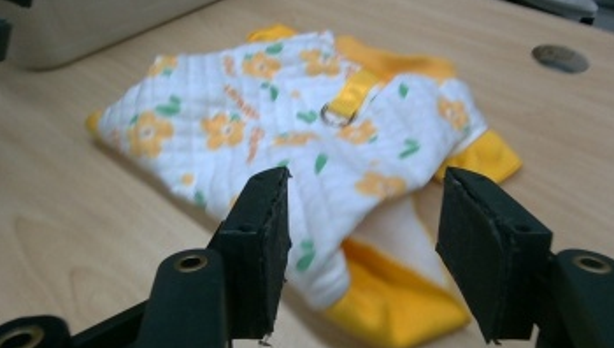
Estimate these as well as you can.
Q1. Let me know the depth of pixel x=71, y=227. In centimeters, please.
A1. That's 22.4cm.

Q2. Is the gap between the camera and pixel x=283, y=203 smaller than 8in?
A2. Yep.

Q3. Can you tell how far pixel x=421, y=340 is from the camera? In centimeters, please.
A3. Looks like 16.8cm.

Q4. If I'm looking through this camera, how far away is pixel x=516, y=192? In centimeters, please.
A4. The camera is 22.9cm from pixel x=516, y=192.

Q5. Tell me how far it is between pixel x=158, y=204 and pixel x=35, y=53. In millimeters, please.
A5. 194mm or so.

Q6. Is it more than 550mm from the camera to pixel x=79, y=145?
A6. Nope.

